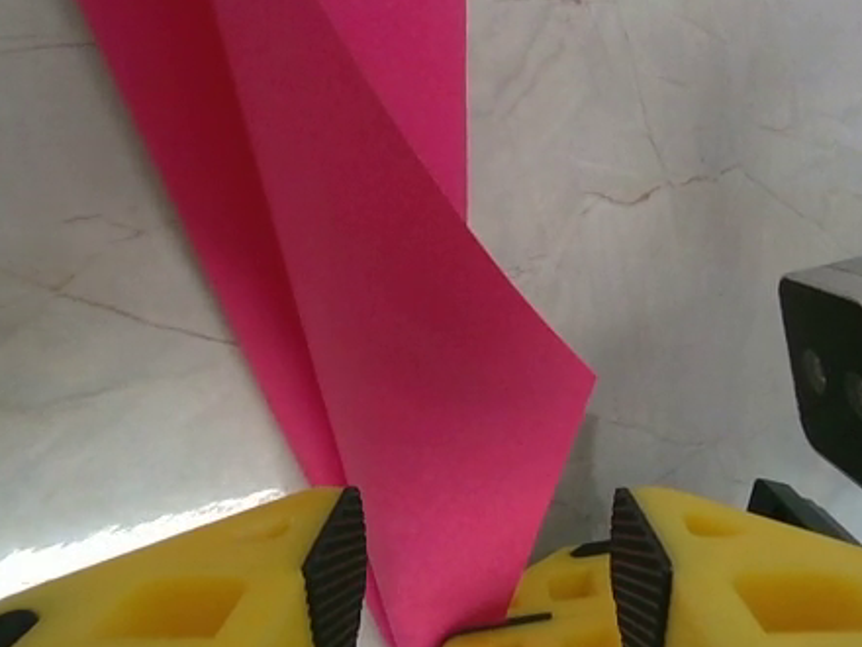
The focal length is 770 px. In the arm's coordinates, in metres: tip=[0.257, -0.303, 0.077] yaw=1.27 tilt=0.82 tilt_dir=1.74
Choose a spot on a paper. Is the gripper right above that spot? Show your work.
Paper: at (394, 391)
Going straight down, the gripper lands at: (261, 413)
Offset right in the image: about 0.014 m
Offset up in the image: about 0.005 m
Image right, in the arm's axes = (cos(yaw), sin(yaw)) = (cos(1.27), sin(1.27)) = (0.296, 0.955)
Image up, in the arm's axes = (-sin(yaw), cos(yaw)) = (-0.955, 0.296)
Move = offset right * image right + offset up * image up = 0.014 * (0.296, 0.955) + 0.005 * (-0.955, 0.296) = (-0.001, 0.015) m
Target = tip + move = (0.257, -0.303) + (-0.001, 0.015) = (0.256, -0.288) m
Length of the move = sqrt((-0.001)^2 + 0.015^2) = 0.015 m
Lined up (within 0.02 m)? 0.015 < 0.02, so yes
